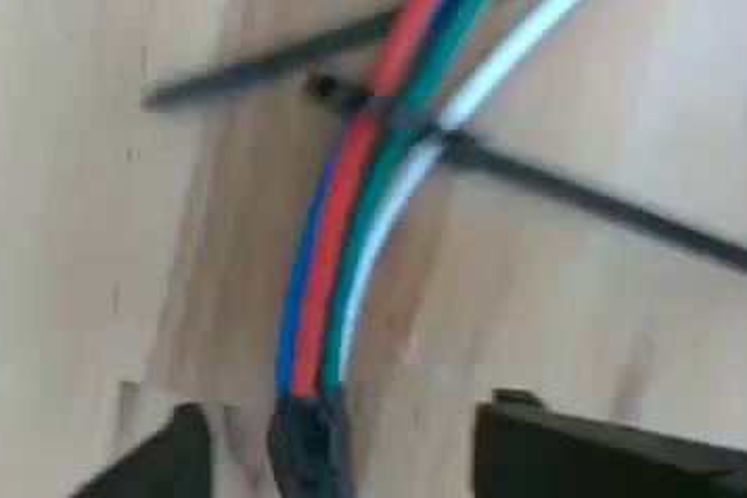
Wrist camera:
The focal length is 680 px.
### Toward the small dark connector @ column 317, row 478 in the image: is the black ziptie @ column 455, row 141 moved up or down?
A. up
B. down
B

### Direction check: does moving the black ziptie @ column 455, row 141 to the small dark connector @ column 317, row 478 mean going left or right in the image?
A. left
B. right
A

